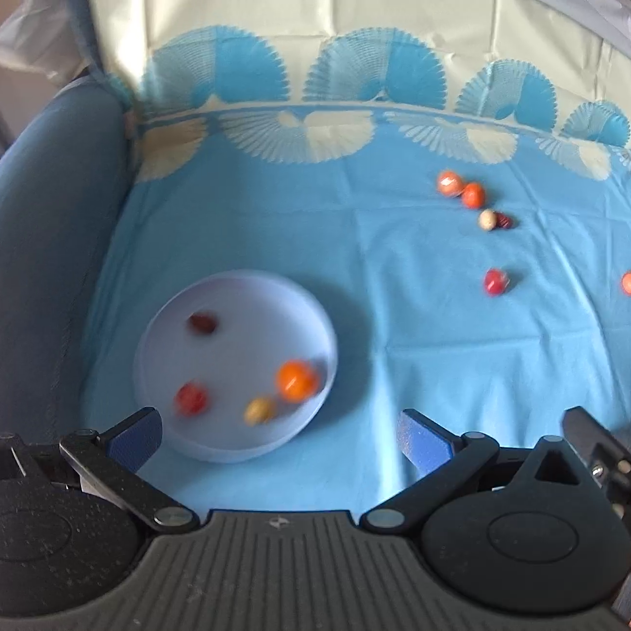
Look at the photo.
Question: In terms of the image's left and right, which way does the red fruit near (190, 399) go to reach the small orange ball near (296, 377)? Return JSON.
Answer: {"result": "right"}

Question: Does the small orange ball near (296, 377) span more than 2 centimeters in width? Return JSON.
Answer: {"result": true}

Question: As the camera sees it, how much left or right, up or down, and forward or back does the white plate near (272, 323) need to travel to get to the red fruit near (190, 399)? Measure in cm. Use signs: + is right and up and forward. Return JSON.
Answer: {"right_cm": -7.5, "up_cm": -7.2, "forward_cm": -5.7}

